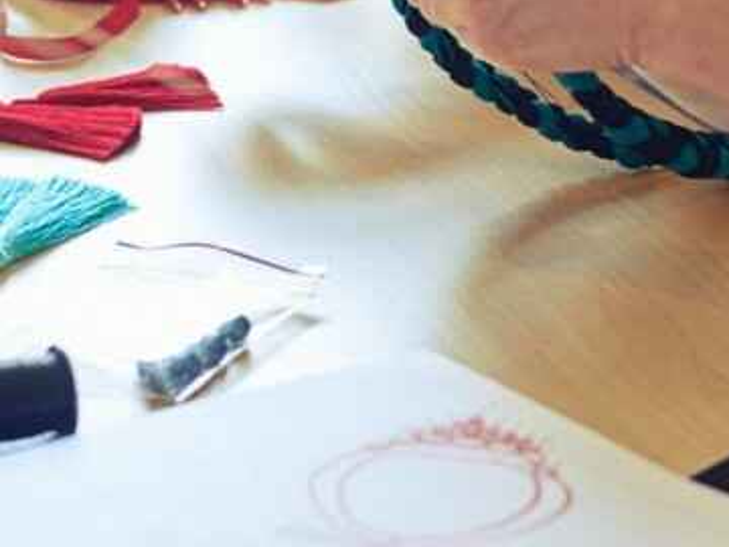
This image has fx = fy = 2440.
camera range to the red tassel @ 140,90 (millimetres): 1088
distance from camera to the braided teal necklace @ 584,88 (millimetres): 999
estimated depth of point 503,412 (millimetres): 834
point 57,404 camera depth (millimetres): 830
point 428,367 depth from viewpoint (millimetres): 860
